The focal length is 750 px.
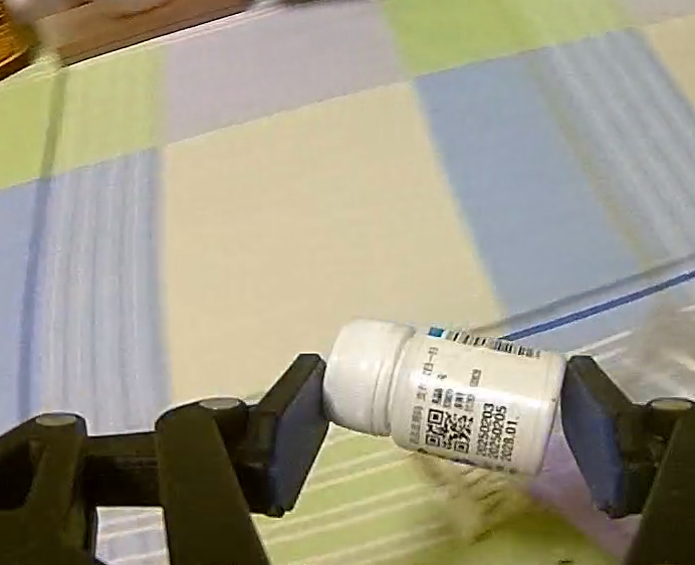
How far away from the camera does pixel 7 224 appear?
1.249 feet

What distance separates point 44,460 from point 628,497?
0.080 meters

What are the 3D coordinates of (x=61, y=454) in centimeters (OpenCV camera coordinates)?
(-3.7, 2.2, 8.9)

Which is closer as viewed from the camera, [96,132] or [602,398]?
[602,398]

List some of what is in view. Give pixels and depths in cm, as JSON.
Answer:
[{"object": "checked tablecloth", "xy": [283, 194], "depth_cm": 36.9}, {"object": "white pill bottle", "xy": [446, 397], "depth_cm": 14.0}]

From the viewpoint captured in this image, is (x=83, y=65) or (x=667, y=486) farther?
(x=83, y=65)

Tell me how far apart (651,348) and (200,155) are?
0.247 m

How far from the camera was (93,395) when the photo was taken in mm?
316

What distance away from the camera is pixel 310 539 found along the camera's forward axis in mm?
269

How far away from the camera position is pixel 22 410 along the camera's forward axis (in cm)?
31.6

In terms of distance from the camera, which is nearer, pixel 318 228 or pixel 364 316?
pixel 364 316

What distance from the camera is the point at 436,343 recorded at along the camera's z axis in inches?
5.71

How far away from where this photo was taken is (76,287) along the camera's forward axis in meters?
0.351

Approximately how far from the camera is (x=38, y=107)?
43.5cm

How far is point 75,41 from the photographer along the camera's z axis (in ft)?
1.457

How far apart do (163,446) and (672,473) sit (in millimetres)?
64

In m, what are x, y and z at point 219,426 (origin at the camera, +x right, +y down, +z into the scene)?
(-0.019, 0.021, 0.108)

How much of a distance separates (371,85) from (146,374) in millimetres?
200
